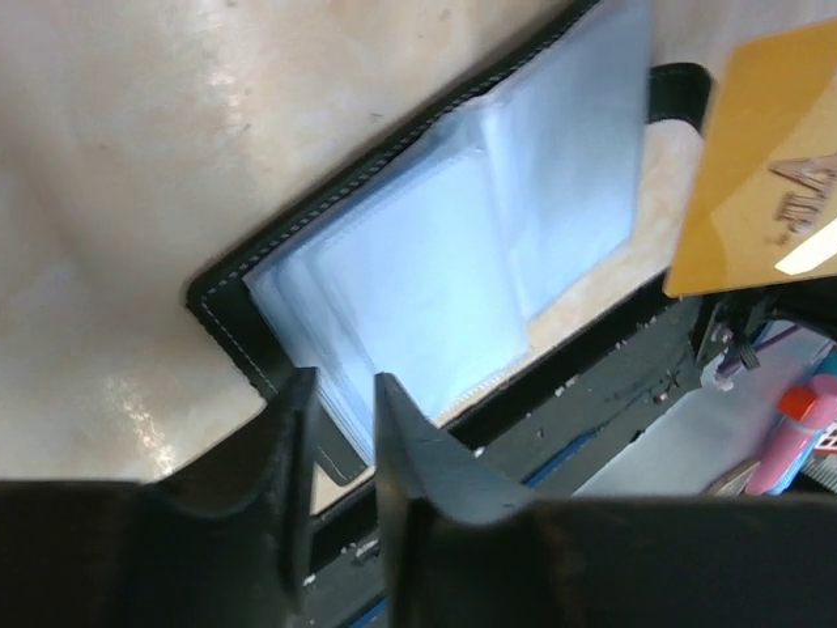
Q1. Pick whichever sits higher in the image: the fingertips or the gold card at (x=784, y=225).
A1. the gold card at (x=784, y=225)

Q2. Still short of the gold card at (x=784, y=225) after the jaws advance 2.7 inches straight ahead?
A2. nope

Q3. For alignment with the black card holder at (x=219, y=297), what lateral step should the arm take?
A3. left 2.8 centimetres

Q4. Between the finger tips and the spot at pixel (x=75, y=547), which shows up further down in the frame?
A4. the spot at pixel (x=75, y=547)

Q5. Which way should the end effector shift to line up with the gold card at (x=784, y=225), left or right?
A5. right

